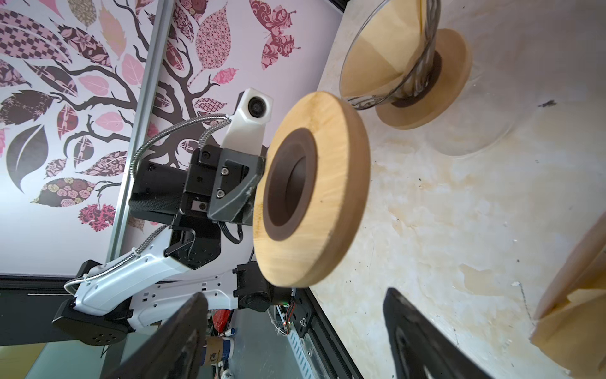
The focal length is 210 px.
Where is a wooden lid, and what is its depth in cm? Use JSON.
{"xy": [331, 119], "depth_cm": 9.6}
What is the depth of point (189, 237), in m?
0.312
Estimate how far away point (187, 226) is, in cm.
29.4
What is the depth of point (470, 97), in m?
0.292
